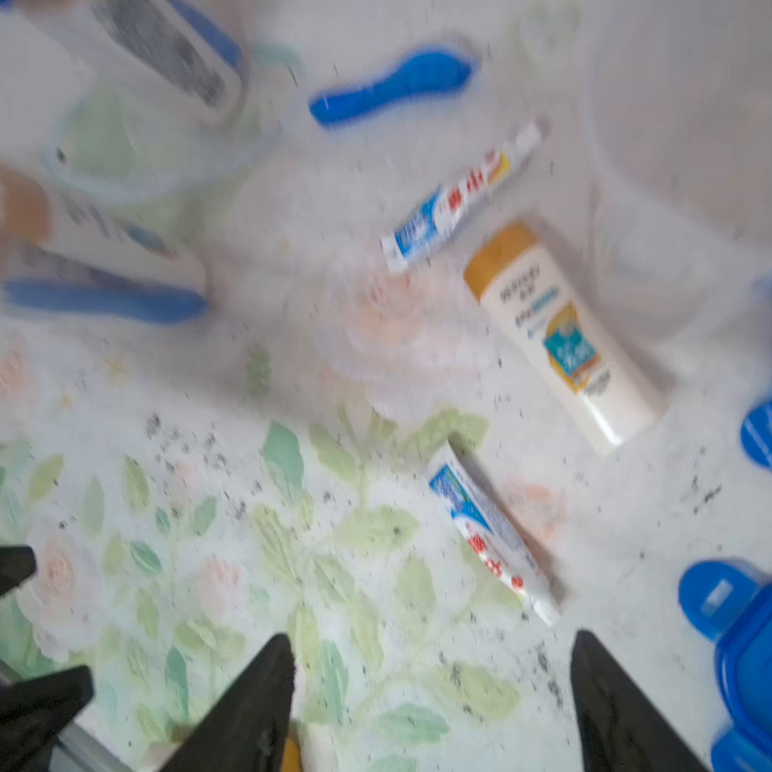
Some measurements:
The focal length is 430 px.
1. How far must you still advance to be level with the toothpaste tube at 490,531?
about 11.9 centimetres
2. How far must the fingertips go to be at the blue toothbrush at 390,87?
about 28.5 centimetres
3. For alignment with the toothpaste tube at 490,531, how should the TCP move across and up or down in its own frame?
3.2 centimetres to the right, 7.6 centimetres down
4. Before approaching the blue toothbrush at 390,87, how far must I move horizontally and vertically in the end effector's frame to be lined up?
2.6 centimetres to the left, 13.1 centimetres up
